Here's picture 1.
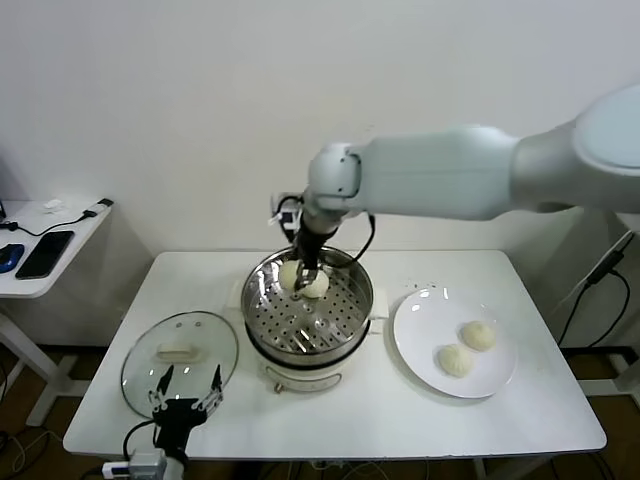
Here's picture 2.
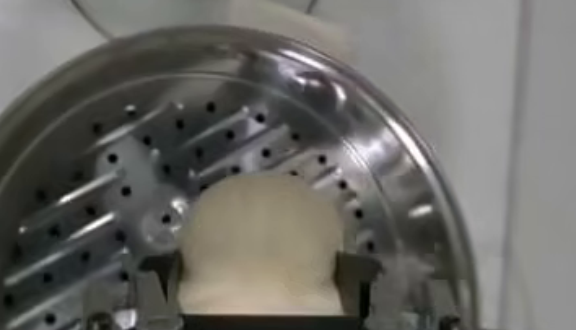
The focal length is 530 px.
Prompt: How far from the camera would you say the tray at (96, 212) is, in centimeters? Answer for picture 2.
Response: 32.7

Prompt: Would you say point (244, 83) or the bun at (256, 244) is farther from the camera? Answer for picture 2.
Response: point (244, 83)

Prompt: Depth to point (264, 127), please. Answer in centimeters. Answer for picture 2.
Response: 36.4

